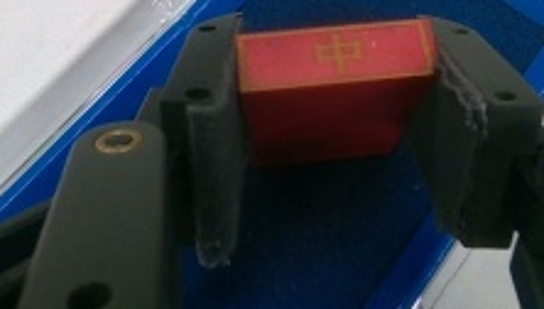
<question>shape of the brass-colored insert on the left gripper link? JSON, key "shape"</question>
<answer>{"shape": "round"}</answer>
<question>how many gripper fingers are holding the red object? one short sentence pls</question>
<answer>Two fingers are holding it.</answer>
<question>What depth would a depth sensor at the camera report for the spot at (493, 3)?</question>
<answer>133 millimeters</answer>
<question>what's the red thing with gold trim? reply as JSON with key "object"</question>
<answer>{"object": "rectangular block"}</answer>
